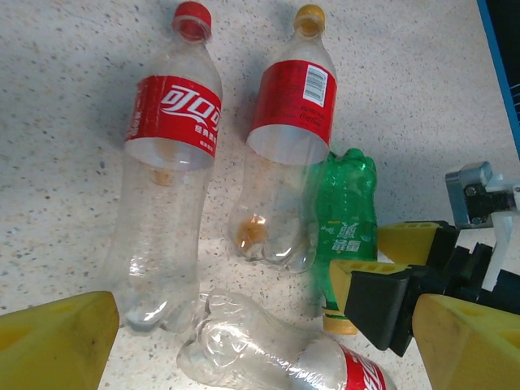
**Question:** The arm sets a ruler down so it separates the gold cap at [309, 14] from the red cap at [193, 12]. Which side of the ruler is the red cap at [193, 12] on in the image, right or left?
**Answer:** left

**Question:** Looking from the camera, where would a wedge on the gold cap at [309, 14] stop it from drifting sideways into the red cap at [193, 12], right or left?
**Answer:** left

